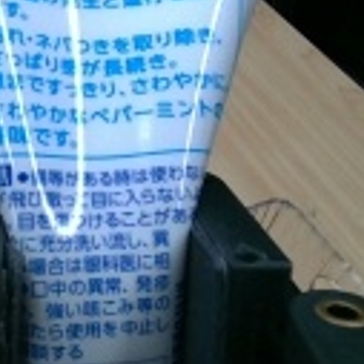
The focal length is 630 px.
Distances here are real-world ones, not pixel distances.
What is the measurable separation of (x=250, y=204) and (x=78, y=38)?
338 millimetres

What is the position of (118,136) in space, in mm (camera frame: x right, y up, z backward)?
(-8, 6, -78)

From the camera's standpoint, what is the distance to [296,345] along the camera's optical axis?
0.230 feet

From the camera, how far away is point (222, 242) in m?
0.080

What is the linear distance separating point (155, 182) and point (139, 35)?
0.018 metres

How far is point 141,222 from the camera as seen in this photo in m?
0.080

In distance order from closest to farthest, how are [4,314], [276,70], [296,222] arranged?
1. [4,314]
2. [296,222]
3. [276,70]

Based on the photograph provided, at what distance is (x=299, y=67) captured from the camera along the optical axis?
53.4 cm

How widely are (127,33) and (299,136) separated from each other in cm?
40.1

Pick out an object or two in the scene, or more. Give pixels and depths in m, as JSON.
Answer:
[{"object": "toothpaste tube", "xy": [90, 84], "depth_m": 0.077}]

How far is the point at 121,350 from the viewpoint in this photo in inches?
3.24

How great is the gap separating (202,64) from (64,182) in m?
0.023

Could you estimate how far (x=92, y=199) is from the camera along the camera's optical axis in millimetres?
78

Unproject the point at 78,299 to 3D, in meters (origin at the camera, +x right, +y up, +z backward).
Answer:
(-0.013, -0.015, -0.079)

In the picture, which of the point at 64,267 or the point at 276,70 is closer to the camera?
the point at 64,267

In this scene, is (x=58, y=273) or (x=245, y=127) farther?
(x=245, y=127)

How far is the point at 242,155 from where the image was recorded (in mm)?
437

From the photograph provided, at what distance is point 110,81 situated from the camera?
77 mm
